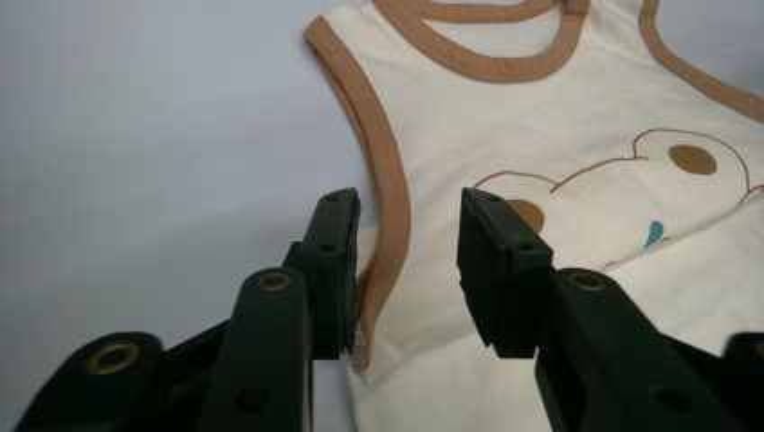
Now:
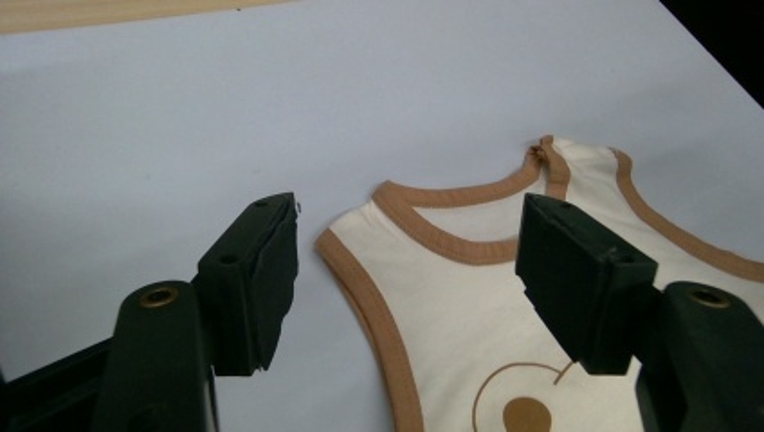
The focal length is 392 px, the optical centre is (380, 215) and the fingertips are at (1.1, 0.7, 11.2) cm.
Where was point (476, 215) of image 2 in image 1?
[483, 33]
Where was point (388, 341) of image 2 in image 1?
[378, 134]
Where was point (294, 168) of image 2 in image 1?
out of view
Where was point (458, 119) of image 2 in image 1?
out of view
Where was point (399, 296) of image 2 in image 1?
[393, 94]
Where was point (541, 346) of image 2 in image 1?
[540, 162]
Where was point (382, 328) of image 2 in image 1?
[373, 123]
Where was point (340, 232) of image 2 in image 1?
[333, 21]
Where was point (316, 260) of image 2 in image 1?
[302, 44]
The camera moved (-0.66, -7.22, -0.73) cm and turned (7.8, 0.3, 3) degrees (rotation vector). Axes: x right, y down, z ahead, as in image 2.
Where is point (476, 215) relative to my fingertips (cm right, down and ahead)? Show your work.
Same point in image 1: (483, 33)
Lens distortion: small
Without the rotation = (483, 33) rotated by (-7.8, -0.3, -3) degrees = (468, 90)
Parallax in y = 90 - 215 = -125 px
Pixels from centre = 90 - 215 = -125 px
Depth = (focal length * move down - pixels from centre * move ahead) / parallax = (392 * (-7.22) - (-125) * (-0.73)) / (-125) = (-2830.24 - 91.25) / (-125) = -2921.49 / (-125) = 23.4 cm
Right of the camera = (x - centre x) * depth / focal length = (476 - 380) * 23.4 / 392 = 5.7 cm
Down from the camera = (y - centre y) * depth / focal length = (215 - 215) * 23.4 / 392 = 0.0 cm
Offset = (right, down, depth) - fingertips = (5.7, 0.0, 23.4) - (1.1, 0.7, 11.2) = (4.6, -0.7, 12.2) cm
Would closing now pinch that exact spot? no
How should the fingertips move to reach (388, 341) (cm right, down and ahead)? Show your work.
Same point in image 1: (378, 134)
Lens distortion: small
Without the rotation = (378, 134) rotated by (-7.8, -0.3, -3) degrees = (373, 189)
Parallax in y = 189 - 341 = -152 px
Pixels from centre = 189 - 215 = -26 px
Depth = (focal length * move down - pixels from centre * move ahead) / parallax = (392 * (-7.22) - (-26) * (-0.73)) / (-152) = (-2830.24 - 18.98) / (-152) = -2849.22 / (-152) = 18.7 cm
Right of the camera = (x - centre x) * depth / focal length = (388 - 380) * 18.7 / 392 = 0.4 cm
Down from the camera = (y - centre y) * depth / focal length = (341 - 215) * 18.7 / 392 = 6.0 cm
Offset = (right, down, depth) - fingertips = (0.4, 6.0, 18.7) - (1.1, 0.7, 11.2) = (-0.7, 5.3, 7.5) cm
Would closing now pinch that exact spot? no
